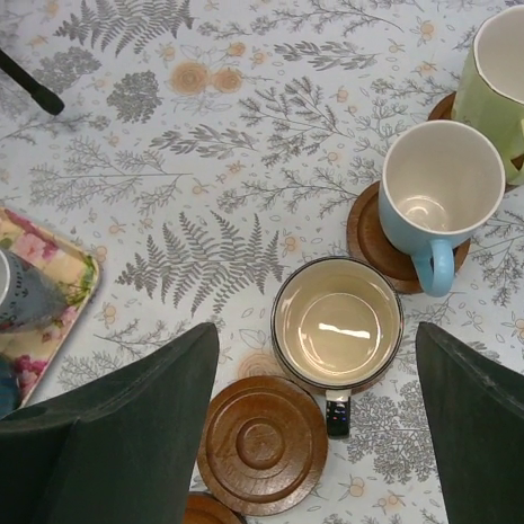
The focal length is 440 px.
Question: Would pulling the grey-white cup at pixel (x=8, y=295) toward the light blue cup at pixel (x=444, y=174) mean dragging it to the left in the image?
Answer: No.

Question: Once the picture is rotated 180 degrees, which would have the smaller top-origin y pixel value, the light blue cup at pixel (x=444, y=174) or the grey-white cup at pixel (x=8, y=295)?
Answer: The grey-white cup.

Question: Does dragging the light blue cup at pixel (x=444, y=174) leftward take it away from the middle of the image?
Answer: No.

